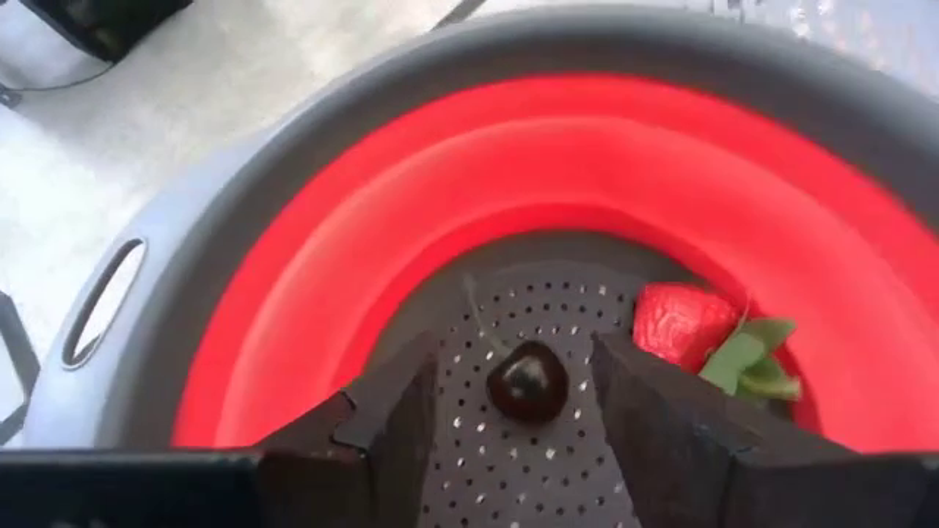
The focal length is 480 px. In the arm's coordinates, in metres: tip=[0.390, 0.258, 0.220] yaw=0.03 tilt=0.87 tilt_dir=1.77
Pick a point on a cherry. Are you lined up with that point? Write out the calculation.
Cherry: at (527, 383)
Going straight down, the gripper lands at: (536, 400)
Offset right in the picture ≈ -0.002 m
Offset up in the picture ≈ 0.005 m
Picture right, in the arm's axes = (cos(yaw), sin(yaw)) = (cos(0.03), sin(0.03)) = (1.000, 0.030)
Picture up, in the arm's axes = (-sin(yaw), cos(yaw)) = (-0.030, 1.000)
Move = offset right × picture right + offset up × picture up = -0.002 × (1.000, 0.030) + 0.005 × (-0.030, 1.000) = (-0.002, 0.005) m
New position = tip + move = (0.390, 0.258) + (-0.002, 0.005) = (0.388, 0.263) m
Length of the move = √((-0.002)² + 0.005²) = 0.005 m
Lined up (within 0.02 m)? 0.005 < 0.02, so yes
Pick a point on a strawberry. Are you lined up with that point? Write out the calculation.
Strawberry: at (685, 323)
Going straight down, the gripper lands at: (536, 400)
Offset right in the picture ≈ 0.044 m
Offset up in the picture ≈ 0.015 m
Picture right, in the arm's axes = (cos(yaw), sin(yaw)) = (cos(0.03), sin(0.03)) = (1.000, 0.030)
Picture up, in the arm's axes = (-sin(yaw), cos(yaw)) = (-0.030, 1.000)
Move = offset right × picture right + offset up × picture up = 0.044 × (1.000, 0.030) + 0.015 × (-0.030, 1.000) = (0.044, 0.016) m
New position = tip + move = (0.390, 0.258) + (0.044, 0.016) = (0.434, 0.274) m
Length of the move = √(0.044² + 0.016²) = 0.047 m
Lined up (within 0.02 m)? 0.047 ≥ 0.02, so no
